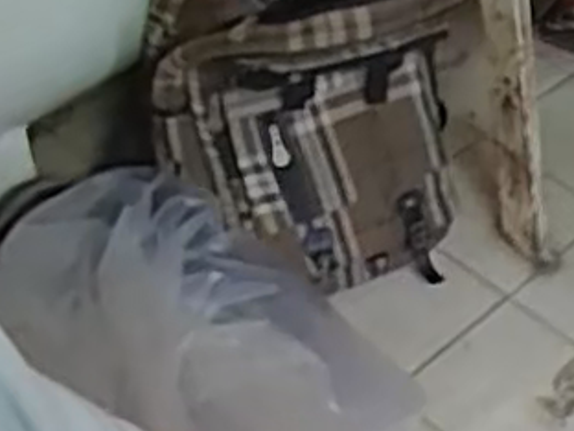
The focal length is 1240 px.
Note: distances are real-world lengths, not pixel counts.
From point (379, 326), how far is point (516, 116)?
26.4 cm

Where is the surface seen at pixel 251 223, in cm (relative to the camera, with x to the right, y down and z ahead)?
(-3.4, 0.8, 121.0)

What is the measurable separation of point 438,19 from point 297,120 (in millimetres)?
175

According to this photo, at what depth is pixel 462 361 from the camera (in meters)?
1.235

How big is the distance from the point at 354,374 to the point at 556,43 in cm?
62.5

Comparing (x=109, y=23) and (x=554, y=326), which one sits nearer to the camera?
(x=109, y=23)

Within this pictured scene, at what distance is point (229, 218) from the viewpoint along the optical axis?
1.212 meters

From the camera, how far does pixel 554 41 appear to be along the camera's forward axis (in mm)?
1586

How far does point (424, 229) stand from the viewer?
1289mm

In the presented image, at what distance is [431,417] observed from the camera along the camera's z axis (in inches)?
46.68

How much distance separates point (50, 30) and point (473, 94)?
0.597 meters

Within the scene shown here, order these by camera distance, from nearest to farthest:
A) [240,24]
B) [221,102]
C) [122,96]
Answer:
[240,24] → [221,102] → [122,96]

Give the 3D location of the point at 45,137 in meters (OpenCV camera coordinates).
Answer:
(-0.269, -0.087, 1.412)

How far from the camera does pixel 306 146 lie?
121.9 centimetres

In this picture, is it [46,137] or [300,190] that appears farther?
[46,137]

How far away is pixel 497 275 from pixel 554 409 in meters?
0.166

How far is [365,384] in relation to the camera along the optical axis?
1176mm

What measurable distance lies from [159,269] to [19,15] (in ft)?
0.802

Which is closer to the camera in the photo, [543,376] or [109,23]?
[109,23]

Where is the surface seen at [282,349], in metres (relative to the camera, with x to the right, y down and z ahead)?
(-0.003, 0.102, 0.952)

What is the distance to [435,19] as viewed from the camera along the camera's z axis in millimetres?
1122

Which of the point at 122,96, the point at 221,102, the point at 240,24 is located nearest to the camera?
the point at 240,24

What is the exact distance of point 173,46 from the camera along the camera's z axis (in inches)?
43.11
